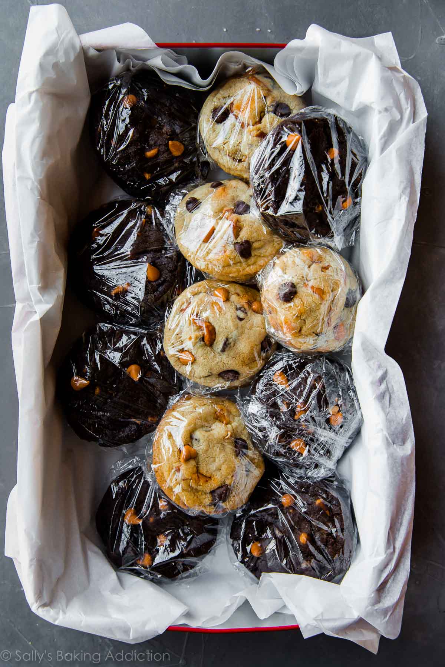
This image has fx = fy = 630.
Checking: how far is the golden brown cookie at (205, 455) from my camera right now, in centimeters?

38.1 cm

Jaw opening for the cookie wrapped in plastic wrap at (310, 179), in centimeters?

7.8 cm

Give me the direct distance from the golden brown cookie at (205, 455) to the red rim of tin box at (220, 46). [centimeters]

25.4 cm

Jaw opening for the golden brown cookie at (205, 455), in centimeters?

7.4 cm

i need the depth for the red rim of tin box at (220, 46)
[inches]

15.4 in

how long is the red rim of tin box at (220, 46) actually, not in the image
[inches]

14.5 in

